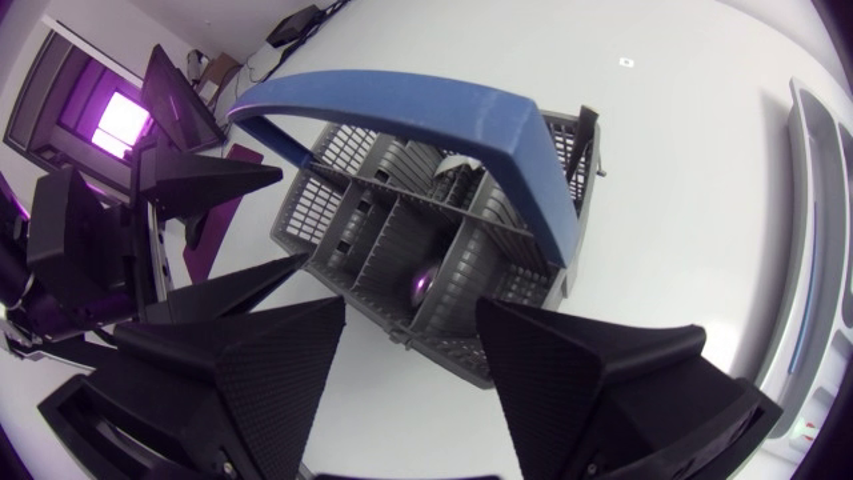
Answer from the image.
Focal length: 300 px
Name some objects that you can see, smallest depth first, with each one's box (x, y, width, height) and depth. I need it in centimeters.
1. gray plastic tray: [272, 124, 326, 264]; 21.8 cm
2. dark red notebook: [183, 144, 81, 140]; 58.6 cm
3. black monitor: [141, 45, 86, 108]; 84.7 cm

